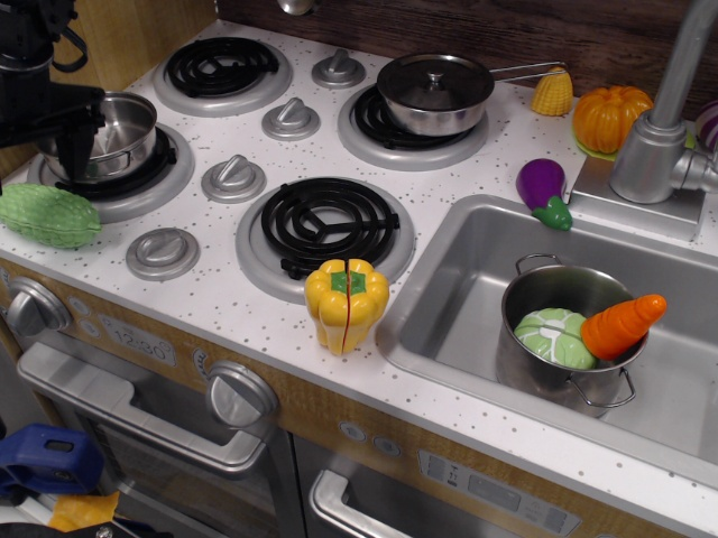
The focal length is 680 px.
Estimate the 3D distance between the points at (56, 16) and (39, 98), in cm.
5.6
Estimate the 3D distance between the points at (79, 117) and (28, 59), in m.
0.07
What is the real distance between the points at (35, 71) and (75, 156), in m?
0.08
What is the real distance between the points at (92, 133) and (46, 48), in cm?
7.0
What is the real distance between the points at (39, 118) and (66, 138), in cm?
3.9
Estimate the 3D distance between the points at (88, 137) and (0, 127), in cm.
5.0
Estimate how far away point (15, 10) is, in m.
0.35
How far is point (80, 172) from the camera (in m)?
0.47
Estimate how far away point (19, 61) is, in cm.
37.2
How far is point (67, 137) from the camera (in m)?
0.44
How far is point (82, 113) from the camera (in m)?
0.44
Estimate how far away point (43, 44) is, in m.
0.38
